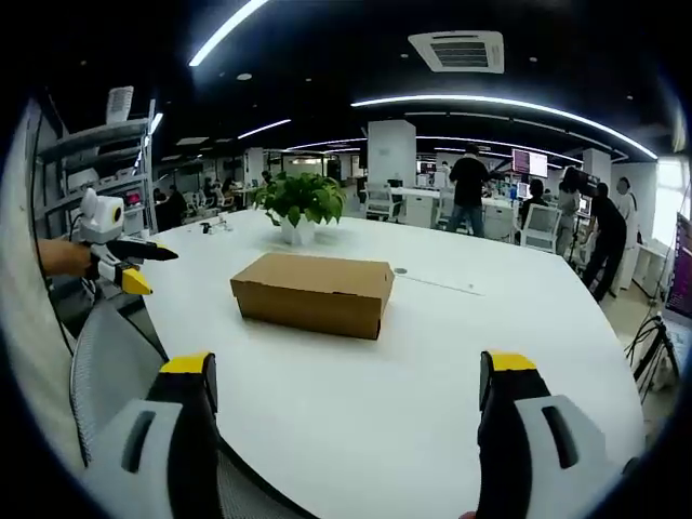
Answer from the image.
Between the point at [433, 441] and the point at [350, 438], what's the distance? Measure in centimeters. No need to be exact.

10 centimetres.

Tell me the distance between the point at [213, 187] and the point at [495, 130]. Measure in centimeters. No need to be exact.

761 centimetres.

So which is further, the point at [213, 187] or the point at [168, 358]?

The point at [213, 187].

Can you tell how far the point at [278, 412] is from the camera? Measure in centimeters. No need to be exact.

24 centimetres.

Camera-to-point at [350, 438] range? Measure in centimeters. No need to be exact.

21 centimetres.

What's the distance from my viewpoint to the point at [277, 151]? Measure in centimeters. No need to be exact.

540 centimetres.

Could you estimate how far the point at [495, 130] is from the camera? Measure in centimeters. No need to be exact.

415 centimetres.

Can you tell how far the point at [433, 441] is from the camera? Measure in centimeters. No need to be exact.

19 centimetres.

